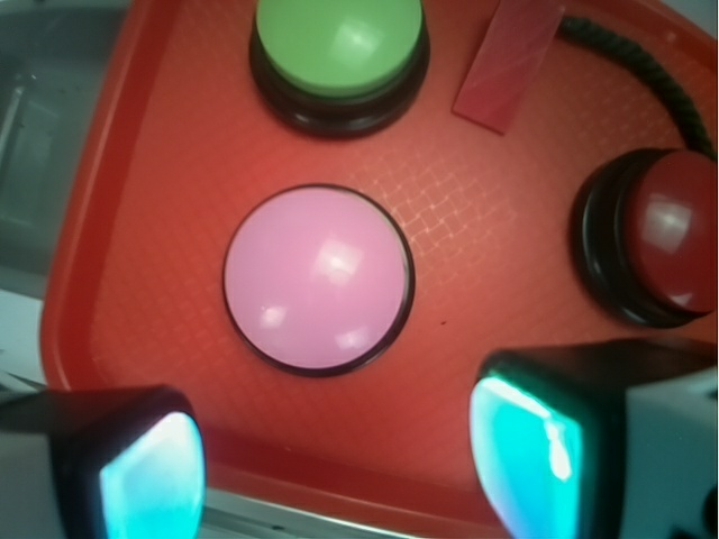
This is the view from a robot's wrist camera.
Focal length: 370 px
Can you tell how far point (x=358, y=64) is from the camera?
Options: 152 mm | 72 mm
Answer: 152 mm
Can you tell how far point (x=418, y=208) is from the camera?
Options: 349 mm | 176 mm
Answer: 176 mm
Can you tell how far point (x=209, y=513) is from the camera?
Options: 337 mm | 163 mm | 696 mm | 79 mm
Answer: 163 mm
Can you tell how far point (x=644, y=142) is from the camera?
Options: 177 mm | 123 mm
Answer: 177 mm
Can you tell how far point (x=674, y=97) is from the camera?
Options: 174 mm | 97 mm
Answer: 174 mm
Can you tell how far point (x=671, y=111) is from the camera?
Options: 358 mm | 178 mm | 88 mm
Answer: 178 mm
